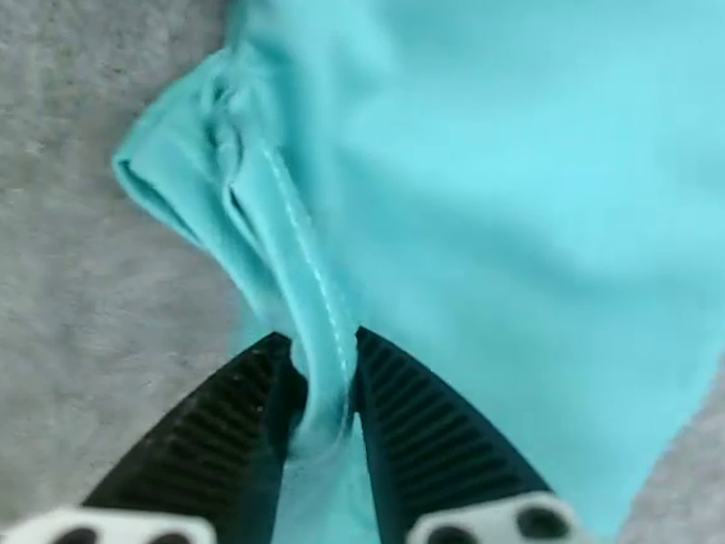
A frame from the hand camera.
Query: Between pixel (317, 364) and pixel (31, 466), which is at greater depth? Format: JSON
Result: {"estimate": "pixel (31, 466)"}
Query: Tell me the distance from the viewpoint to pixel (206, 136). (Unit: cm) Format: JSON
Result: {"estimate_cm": 13.2}
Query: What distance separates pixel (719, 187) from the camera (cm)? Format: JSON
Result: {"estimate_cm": 13.9}
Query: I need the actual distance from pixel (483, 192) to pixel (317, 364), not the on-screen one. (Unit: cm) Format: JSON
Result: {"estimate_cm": 5.7}
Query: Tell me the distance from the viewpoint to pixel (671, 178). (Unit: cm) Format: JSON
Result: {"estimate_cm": 13.8}
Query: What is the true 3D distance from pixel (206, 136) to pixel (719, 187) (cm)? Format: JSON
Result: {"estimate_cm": 12.1}
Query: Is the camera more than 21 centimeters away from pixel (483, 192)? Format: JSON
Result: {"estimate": false}
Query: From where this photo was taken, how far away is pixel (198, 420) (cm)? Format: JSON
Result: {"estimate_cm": 9.8}
